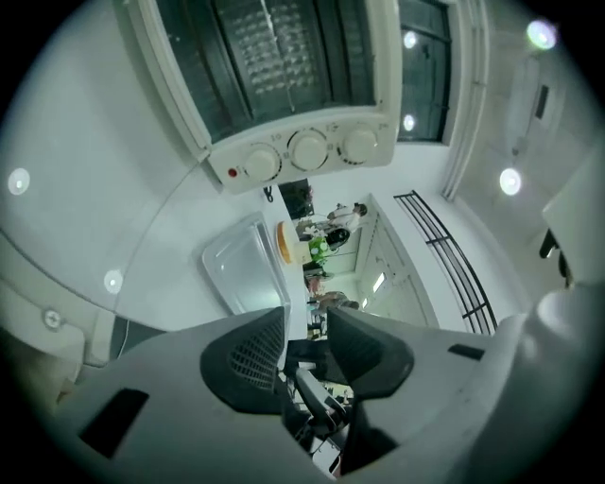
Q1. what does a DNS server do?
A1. It translates domain names into IP addresses.

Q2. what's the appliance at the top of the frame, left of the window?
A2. It's a white toaster oven with a glass door.

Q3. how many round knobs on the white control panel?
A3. three knobs

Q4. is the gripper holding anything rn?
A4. nothing, it's empty

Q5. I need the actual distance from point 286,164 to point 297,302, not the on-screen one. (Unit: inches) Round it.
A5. 21

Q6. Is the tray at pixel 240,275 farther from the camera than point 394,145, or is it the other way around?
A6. tray at pixel 240,275

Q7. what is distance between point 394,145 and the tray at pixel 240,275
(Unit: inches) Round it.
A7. 12

